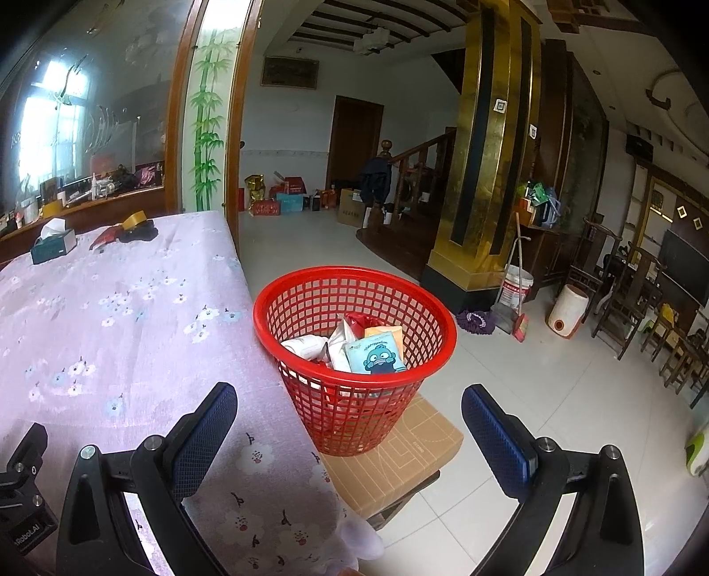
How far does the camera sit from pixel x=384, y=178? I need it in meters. 2.688 m.
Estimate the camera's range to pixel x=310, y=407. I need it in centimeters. 23.7 cm.
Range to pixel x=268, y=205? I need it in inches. 147.9 in.
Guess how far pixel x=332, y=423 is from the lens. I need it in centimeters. 24.6 cm.
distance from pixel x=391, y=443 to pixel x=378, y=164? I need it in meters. 2.889 m.
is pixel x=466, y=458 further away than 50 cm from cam Yes.
